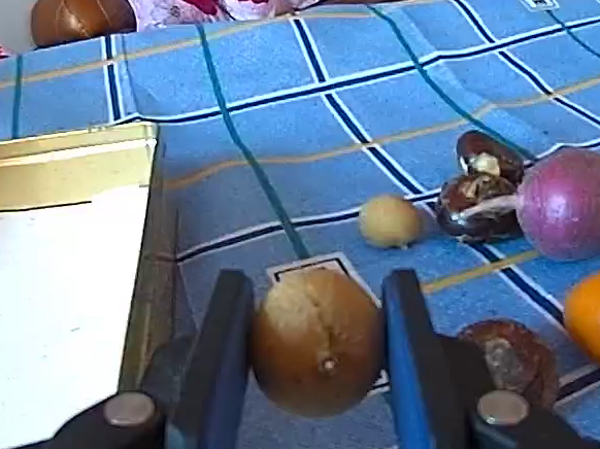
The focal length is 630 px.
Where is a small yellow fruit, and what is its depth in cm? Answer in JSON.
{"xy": [389, 221], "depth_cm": 28.9}
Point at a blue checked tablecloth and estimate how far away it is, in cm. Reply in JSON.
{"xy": [537, 83], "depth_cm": 46.8}
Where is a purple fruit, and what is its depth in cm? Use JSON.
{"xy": [571, 205], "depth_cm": 24.7}
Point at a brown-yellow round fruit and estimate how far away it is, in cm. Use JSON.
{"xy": [317, 343], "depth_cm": 10.2}
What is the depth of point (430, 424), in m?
0.076
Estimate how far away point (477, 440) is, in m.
0.075
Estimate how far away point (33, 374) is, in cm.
21.8
